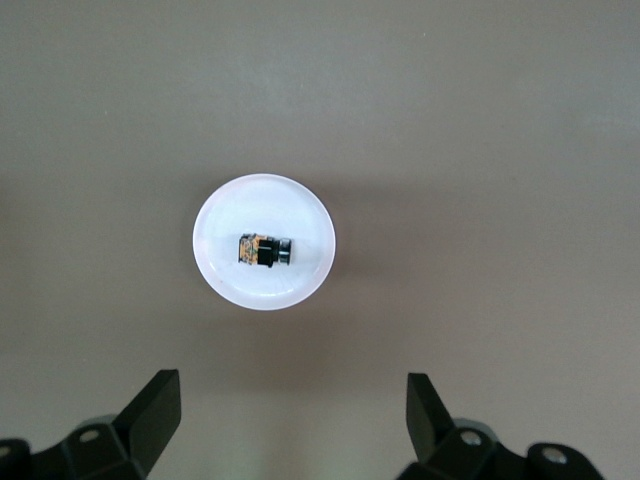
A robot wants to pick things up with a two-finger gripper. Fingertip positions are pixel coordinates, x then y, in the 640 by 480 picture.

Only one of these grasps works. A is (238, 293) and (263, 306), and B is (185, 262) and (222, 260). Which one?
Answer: B

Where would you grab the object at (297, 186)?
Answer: [[183, 248], [217, 246]]

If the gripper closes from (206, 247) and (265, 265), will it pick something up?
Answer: No

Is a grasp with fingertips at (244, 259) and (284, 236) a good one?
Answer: No

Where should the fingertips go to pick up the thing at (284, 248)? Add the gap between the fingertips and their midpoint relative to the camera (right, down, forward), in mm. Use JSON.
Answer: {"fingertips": [[263, 268], [267, 227]], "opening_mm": 57, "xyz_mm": [-76, 9, 516]}

